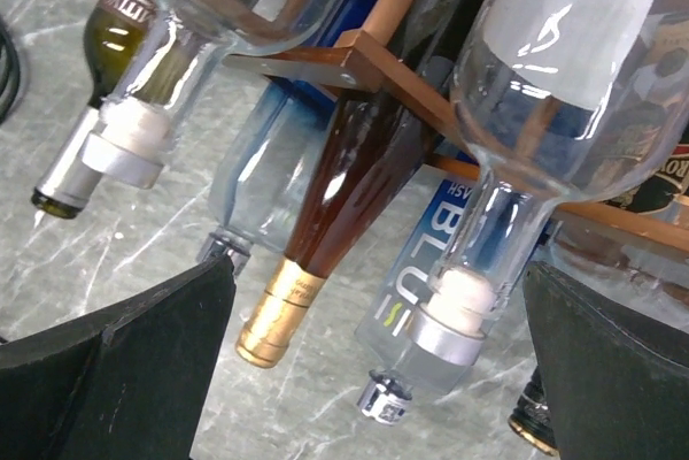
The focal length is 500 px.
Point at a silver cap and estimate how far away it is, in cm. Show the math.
Pixel: (384, 399)
Endpoints: (365, 390), (407, 411)
Apparent size = sqrt((407 - 365)^2 + (411 - 390)^2) = 47 px
True size ≈ 3.1 cm
Depth = focal length * true size / apparent size = 500 * 3.1 / 47 = 33.0 cm
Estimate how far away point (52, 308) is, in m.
0.457
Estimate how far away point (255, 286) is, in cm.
43.5
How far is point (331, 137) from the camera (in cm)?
28.2
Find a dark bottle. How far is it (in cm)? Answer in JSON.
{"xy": [380, 143], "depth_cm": 27.5}
